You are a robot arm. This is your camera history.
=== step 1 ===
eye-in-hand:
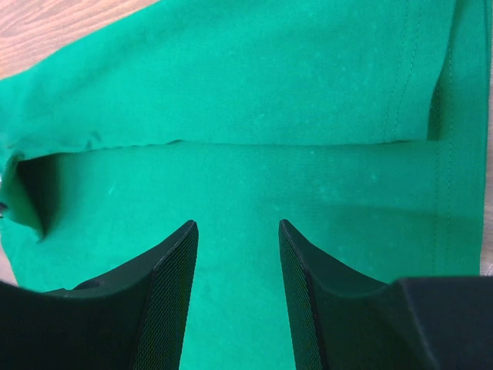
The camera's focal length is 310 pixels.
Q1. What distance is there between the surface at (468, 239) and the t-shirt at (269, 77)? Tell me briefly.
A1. Looks like 14 cm.

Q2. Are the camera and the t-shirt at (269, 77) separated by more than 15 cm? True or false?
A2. True

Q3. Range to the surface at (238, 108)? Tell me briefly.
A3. About 21 cm.

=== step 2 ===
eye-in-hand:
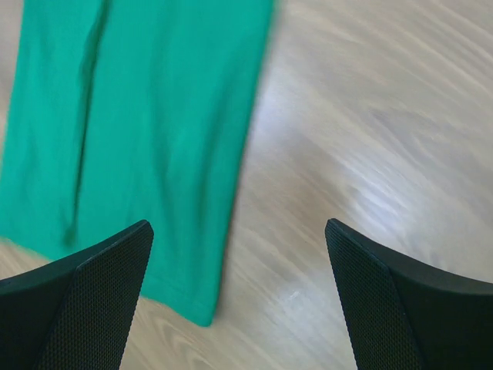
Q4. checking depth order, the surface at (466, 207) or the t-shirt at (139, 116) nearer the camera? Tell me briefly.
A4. The surface at (466, 207) is nearer the lens.

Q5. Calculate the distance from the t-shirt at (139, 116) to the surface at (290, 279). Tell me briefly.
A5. Straight line: 20 cm.

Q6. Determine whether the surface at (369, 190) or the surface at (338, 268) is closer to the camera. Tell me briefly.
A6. The surface at (338, 268) is closer.

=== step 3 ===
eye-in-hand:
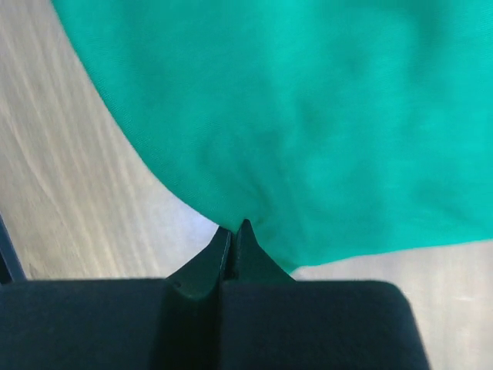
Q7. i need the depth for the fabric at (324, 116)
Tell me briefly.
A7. Close to 16 cm.

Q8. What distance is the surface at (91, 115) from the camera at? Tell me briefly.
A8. I'd say 18 cm.

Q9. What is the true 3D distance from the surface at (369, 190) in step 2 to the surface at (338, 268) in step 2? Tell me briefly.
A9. Approximately 13 cm.

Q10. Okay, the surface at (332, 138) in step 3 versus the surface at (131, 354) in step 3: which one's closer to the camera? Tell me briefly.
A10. The surface at (131, 354) in step 3 is closest.

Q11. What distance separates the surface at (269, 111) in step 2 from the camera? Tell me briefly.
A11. The surface at (269, 111) in step 2 sits about 26 cm away.

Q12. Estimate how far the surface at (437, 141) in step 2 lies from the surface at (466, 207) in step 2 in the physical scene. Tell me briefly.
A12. Looks like 5 cm.

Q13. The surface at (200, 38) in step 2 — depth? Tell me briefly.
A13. Looks like 26 cm.

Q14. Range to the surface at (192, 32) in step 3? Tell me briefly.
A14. Depth: 15 cm.

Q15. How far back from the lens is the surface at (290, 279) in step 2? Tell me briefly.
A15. It's roughly 26 cm from the lens.

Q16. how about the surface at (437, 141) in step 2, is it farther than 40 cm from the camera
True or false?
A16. False

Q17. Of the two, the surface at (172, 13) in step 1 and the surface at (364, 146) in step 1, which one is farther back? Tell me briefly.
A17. The surface at (172, 13) in step 1 is further away.

